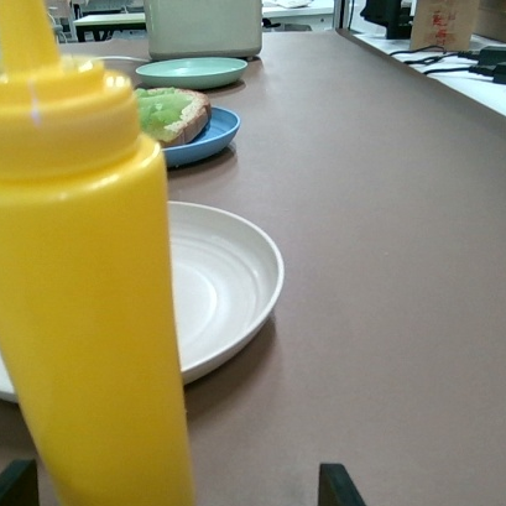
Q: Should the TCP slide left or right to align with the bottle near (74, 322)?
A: left
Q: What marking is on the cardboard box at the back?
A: Reddish printed writing
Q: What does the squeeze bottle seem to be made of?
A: It seems to be made of plastic.
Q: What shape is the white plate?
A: Round, with a raised rim
